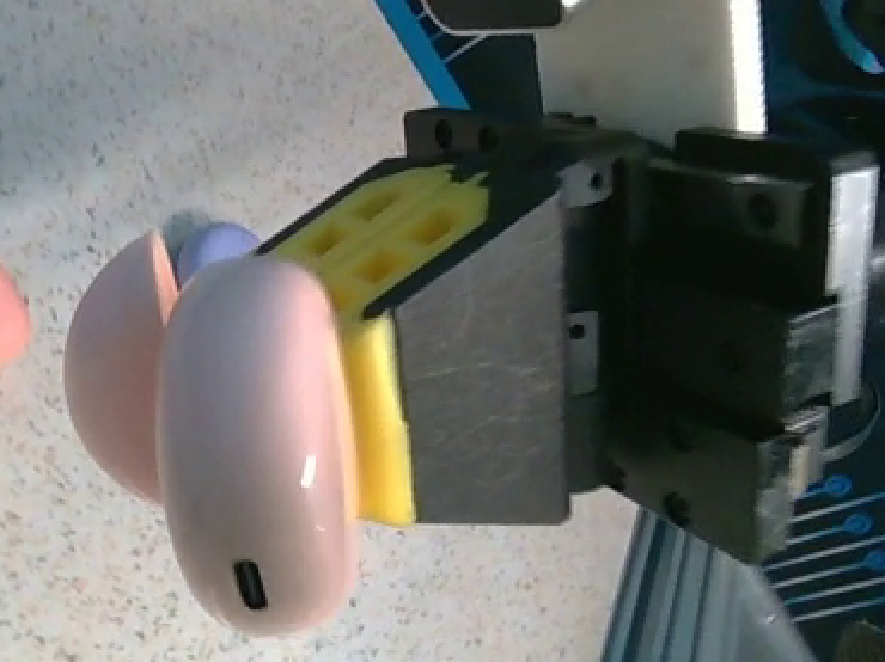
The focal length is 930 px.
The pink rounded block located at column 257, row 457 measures 2.3cm across.
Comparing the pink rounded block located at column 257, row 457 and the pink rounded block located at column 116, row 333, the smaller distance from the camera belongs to the pink rounded block located at column 257, row 457.
